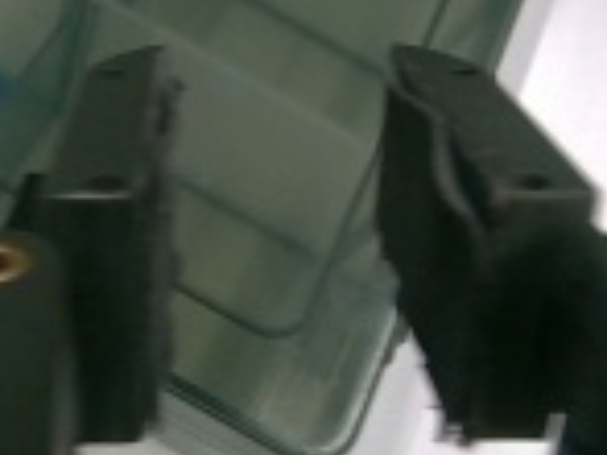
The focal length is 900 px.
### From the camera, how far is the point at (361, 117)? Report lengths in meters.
0.20m.

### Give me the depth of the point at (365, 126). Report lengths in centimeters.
20cm.

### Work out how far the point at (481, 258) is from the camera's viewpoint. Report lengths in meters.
0.08m.

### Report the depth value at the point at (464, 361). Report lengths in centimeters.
9cm.

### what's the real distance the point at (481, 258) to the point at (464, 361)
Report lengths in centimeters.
1cm.

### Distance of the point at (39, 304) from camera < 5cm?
Nope.

